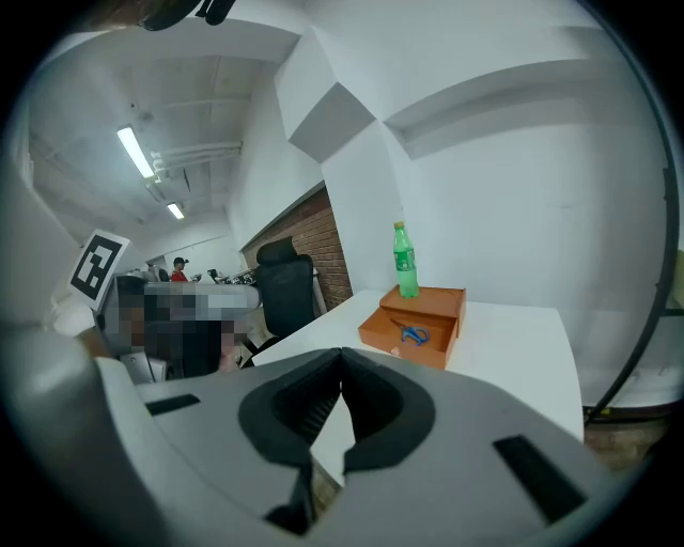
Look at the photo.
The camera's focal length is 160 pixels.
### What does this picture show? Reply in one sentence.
A gripper's wide-angle camera looks over a white table holding a brown box and a few items, with an office chair and a room with ceiling lights in the background.

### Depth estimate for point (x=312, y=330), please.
Approximately 584 millimeters.

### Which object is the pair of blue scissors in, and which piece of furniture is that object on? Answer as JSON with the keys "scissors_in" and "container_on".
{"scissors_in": "brown box", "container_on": "white table"}

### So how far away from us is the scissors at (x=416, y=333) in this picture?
The camera is 398 millimeters from the scissors at (x=416, y=333).

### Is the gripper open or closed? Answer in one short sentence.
The gripper is closed, with its fingertips touching.

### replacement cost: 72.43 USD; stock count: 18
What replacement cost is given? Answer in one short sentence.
The replacement cost is 72.43 USD.

